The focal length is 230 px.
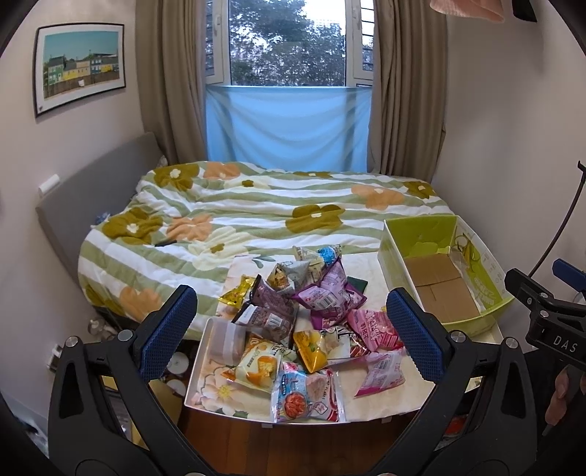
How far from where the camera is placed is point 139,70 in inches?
42.59

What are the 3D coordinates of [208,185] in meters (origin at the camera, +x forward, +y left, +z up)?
(1.314, 0.534, 0.256)

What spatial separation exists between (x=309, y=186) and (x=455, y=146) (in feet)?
3.536

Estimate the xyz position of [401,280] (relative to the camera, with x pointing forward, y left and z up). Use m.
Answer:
(0.419, -0.221, -0.112)

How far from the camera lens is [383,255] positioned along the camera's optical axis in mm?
554

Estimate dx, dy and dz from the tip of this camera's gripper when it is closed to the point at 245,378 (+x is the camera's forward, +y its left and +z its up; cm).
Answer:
(18.3, 8.3, -22.4)

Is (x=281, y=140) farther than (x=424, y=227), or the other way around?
(x=281, y=140)

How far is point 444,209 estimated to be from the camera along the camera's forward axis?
112.1 cm

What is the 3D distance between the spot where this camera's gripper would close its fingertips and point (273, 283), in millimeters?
341

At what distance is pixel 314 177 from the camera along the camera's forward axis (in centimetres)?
144.2

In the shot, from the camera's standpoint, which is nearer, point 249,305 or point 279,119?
point 249,305

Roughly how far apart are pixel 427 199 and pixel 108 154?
6.554ft

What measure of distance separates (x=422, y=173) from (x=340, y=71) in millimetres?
987

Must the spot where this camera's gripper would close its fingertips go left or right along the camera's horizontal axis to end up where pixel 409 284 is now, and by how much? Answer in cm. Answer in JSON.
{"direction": "right", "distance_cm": 21.6}

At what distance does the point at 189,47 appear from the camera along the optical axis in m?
1.052

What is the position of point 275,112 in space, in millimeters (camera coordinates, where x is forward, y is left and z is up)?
(1493, 135, 829)

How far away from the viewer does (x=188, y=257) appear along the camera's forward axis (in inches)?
35.22

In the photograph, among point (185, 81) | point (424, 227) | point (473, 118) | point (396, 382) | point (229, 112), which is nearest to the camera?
point (396, 382)

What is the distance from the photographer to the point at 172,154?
4.945ft

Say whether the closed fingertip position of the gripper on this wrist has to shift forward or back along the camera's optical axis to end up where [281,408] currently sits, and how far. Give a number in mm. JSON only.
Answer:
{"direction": "forward", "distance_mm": 108}

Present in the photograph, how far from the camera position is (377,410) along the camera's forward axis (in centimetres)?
27.8

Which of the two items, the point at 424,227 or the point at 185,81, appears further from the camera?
the point at 185,81

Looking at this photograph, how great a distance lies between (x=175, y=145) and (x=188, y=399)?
1.695 m

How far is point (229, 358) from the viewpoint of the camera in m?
0.368

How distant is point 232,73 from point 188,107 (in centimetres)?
42.8

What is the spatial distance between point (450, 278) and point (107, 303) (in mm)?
1284

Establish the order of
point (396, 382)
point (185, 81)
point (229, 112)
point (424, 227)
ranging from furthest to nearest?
point (229, 112) → point (185, 81) → point (424, 227) → point (396, 382)
